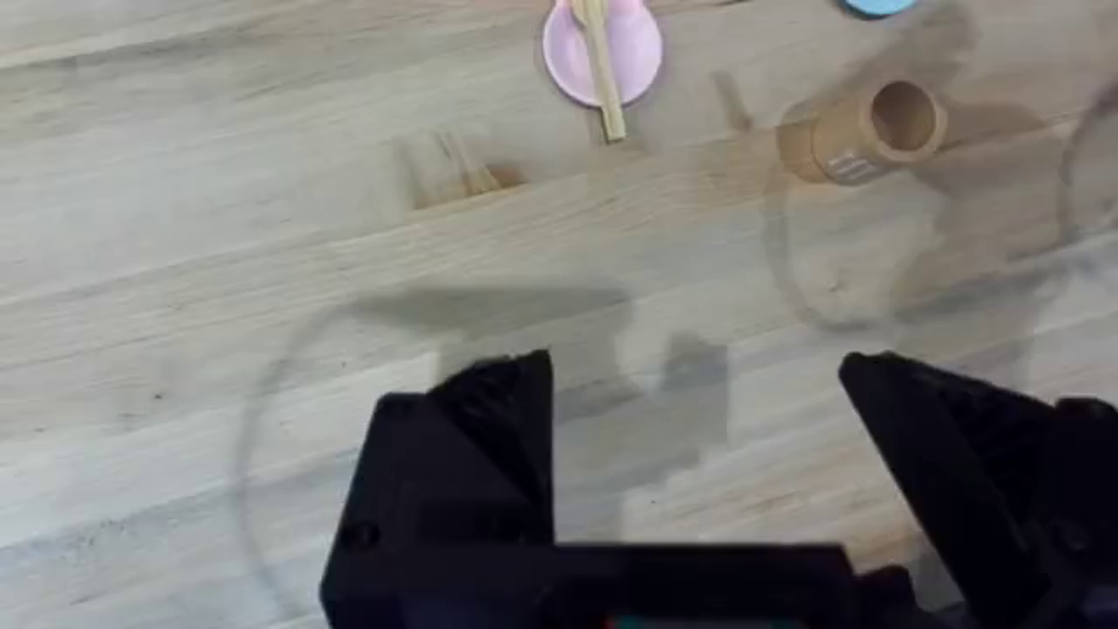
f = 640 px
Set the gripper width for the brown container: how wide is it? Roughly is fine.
It measures about 5 cm.

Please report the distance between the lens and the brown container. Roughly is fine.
42 cm.

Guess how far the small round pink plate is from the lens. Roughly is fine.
Close to 42 cm.

